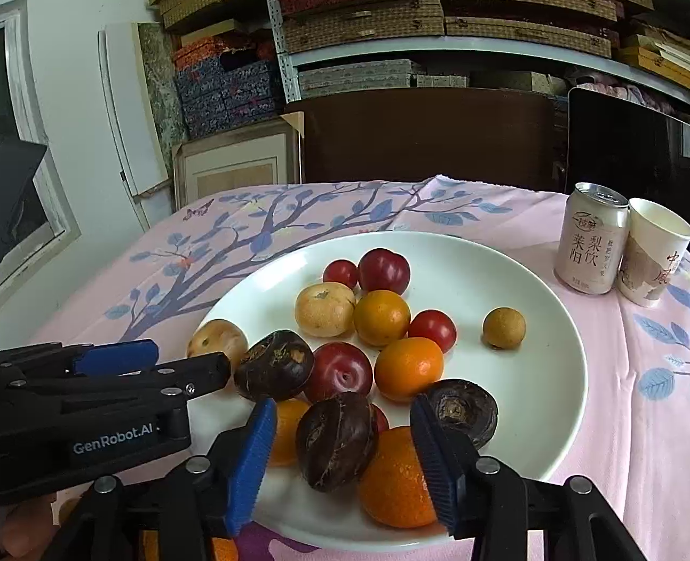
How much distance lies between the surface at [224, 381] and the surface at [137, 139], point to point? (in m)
1.461 m.
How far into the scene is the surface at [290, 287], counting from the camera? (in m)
0.281 m.
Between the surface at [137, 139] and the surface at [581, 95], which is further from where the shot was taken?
The surface at [137, 139].
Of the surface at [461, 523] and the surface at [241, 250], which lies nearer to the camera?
The surface at [461, 523].
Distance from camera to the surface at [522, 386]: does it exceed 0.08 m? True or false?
True.
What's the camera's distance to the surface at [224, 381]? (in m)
0.149 m.
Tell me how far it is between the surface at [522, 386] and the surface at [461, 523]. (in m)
0.142 m.
